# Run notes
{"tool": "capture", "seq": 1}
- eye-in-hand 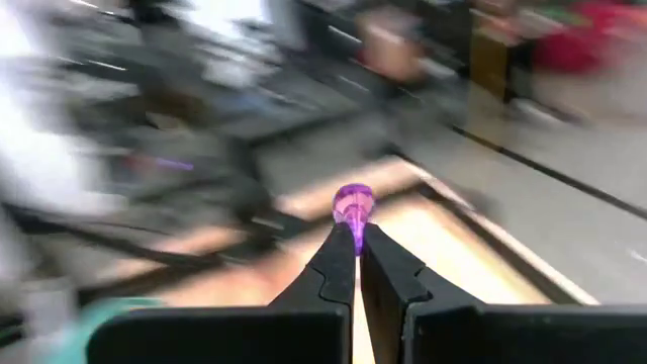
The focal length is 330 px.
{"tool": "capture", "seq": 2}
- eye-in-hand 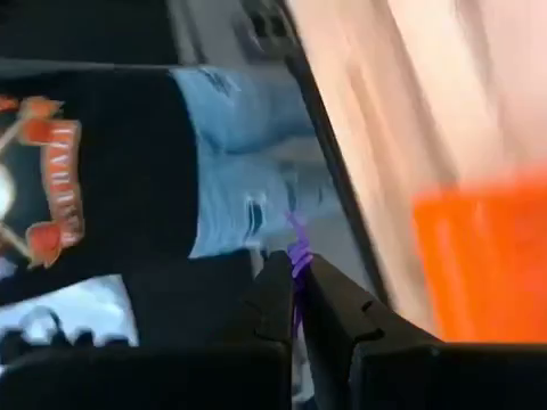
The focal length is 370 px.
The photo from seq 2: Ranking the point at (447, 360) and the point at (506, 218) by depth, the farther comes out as the point at (506, 218).
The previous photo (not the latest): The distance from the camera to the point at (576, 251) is 4.9 ft.
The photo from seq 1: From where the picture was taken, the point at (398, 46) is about 7.2 ft away.
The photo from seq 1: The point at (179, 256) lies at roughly 2.1 ft from the camera.
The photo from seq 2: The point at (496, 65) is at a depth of 0.7 ft.
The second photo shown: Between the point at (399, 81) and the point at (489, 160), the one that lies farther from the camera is the point at (399, 81).
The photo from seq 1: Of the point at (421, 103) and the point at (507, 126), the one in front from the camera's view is the point at (507, 126).
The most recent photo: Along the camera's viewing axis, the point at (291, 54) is 1.2 ft out.
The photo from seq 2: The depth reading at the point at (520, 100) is 0.7 ft.
